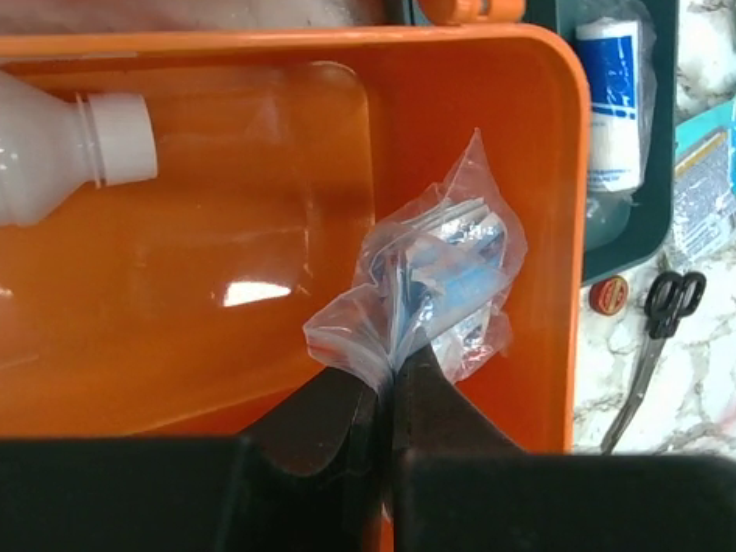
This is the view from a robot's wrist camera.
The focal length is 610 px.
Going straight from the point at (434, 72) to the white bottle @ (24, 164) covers 0.126 m.
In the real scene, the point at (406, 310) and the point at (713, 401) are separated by 0.426 m, point to point.
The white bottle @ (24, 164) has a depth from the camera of 0.178 m.
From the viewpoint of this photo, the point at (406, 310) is 0.137 m away.
